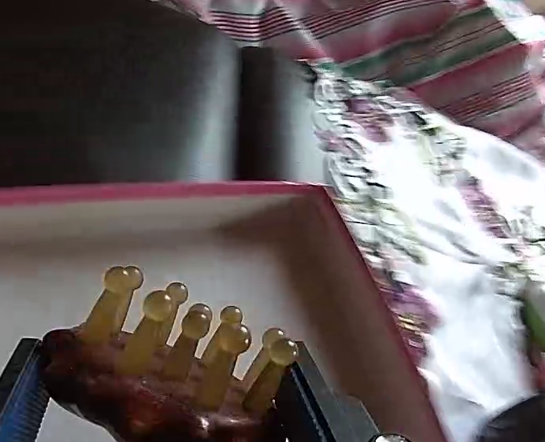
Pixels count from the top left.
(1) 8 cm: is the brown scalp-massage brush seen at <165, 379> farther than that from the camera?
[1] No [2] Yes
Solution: 2
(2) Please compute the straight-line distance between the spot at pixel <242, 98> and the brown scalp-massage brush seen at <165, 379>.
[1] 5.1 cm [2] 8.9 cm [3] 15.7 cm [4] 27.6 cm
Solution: 4
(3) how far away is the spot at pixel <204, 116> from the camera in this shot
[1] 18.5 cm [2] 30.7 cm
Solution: 2
